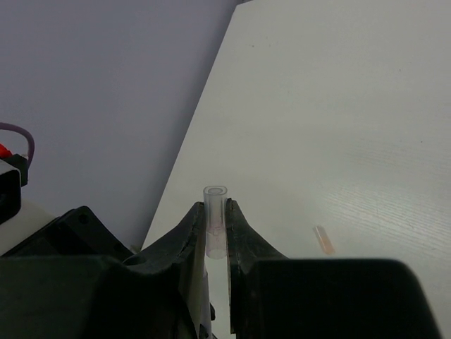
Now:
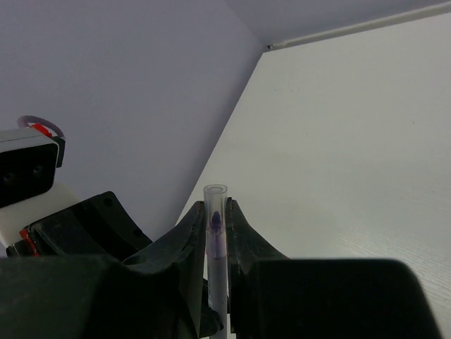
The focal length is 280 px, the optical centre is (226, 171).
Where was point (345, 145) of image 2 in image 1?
[327, 110]
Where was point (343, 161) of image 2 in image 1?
[326, 126]
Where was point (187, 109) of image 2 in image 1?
[159, 85]
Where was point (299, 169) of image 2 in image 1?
[282, 138]
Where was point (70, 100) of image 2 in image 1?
[28, 85]
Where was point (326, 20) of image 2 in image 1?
out of view
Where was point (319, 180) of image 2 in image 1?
[303, 148]
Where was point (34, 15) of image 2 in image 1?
out of view
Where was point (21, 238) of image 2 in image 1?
moved
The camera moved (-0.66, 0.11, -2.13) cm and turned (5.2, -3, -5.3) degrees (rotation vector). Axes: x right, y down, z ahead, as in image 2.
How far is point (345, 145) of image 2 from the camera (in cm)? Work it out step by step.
In image 1: (327, 110)
Lens distortion: small
With the camera's turn undone = (327, 110) rotated by (-5.2, 3, 5.3) degrees = (346, 145)
Parallax in x = 346 - 345 = 1 px, too small to triangulate
Estimated depth ≈ 46.6 cm
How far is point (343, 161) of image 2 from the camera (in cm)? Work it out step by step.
In image 1: (326, 126)
Lens distortion: small
With the camera's turn undone = (326, 126) rotated by (-5.2, 3, 5.3) degrees = (344, 161)
Parallax in x = 344 - 343 = 1 px, too small to triangulate
Estimated depth ≈ 45.7 cm
